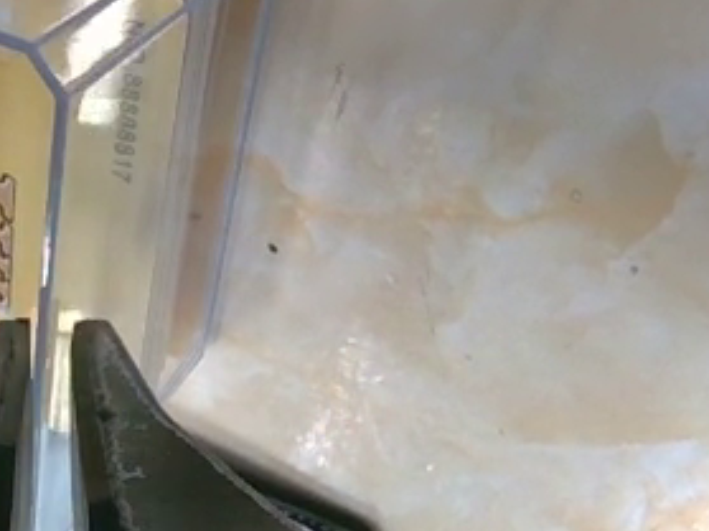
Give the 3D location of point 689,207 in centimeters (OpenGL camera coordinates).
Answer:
(4.5, 0.9, -16.7)

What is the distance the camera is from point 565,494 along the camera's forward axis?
201mm

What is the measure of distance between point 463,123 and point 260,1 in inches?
1.42

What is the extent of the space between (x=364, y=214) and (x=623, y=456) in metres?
0.06

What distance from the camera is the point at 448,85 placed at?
169mm

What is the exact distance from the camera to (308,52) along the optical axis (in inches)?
6.84

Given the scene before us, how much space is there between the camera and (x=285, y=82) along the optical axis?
178mm

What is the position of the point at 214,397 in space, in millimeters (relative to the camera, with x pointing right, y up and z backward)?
(-28, -26, -221)

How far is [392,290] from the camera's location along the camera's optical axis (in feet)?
0.63

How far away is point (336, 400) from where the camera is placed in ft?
0.69

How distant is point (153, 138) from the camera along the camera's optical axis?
152 mm

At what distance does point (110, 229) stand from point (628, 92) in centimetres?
7.4

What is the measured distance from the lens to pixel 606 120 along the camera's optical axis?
16.4cm

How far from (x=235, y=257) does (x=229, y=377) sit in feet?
0.09

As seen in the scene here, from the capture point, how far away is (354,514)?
0.22m

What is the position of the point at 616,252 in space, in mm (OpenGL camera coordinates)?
(37, 2, -175)
